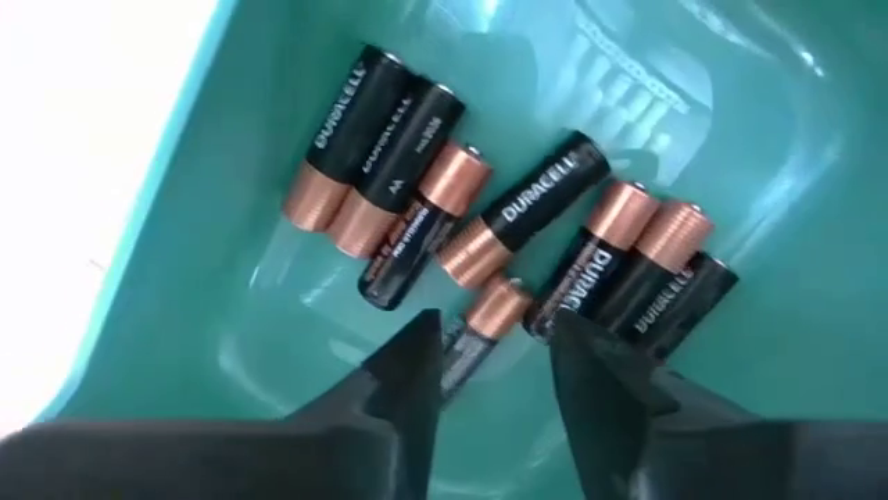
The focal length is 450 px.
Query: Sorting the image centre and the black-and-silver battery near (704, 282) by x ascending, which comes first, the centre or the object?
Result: the centre
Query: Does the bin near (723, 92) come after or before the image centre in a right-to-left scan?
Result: before
